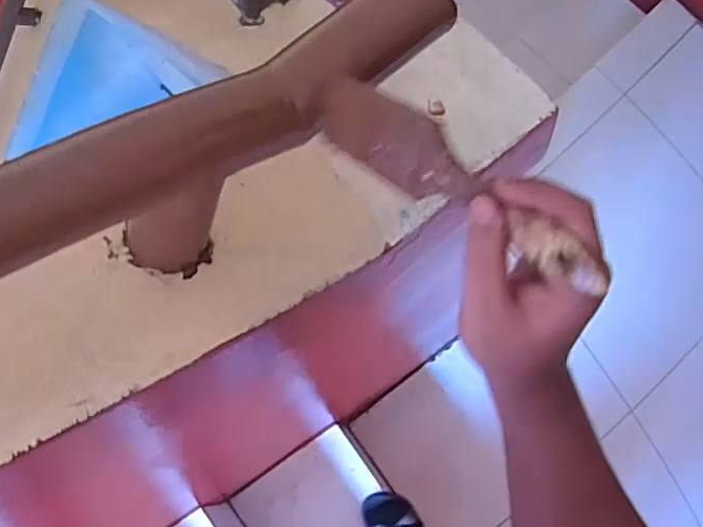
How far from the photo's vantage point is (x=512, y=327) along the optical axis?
31.1 cm

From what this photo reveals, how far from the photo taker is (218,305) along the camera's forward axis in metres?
0.43

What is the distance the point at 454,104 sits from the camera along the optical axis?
52.9 centimetres

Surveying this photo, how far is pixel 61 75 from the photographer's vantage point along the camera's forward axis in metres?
1.77

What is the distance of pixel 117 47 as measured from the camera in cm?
170.5

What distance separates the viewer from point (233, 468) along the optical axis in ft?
4.05

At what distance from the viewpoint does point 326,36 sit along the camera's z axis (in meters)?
0.39

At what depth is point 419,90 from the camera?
1.760ft

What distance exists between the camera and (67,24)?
1.62m
